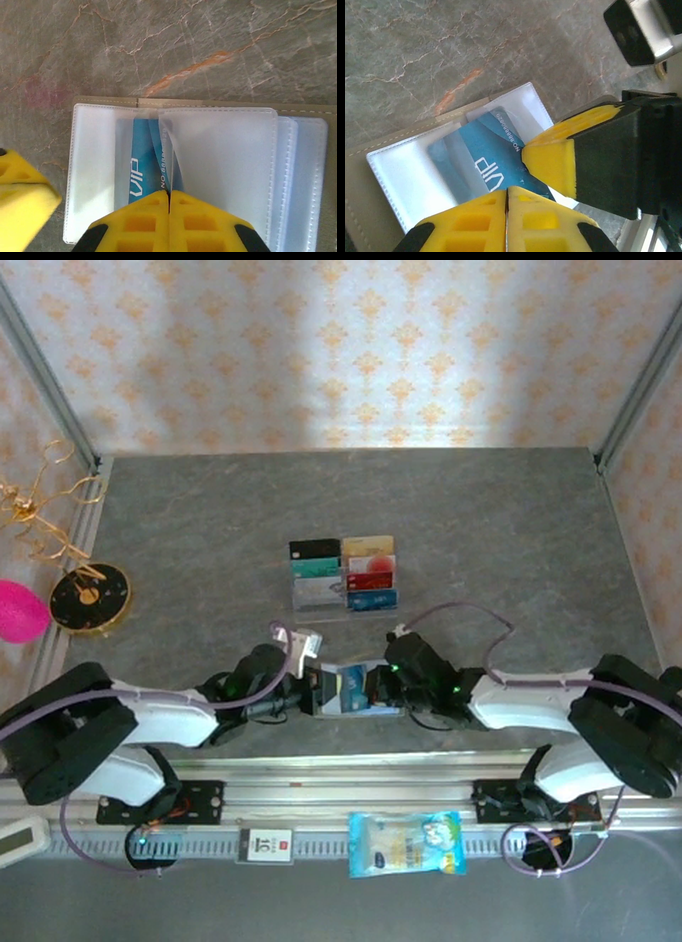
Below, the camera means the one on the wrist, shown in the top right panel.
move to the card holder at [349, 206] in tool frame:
6.8 cm left, 0.4 cm down and 0.2 cm back
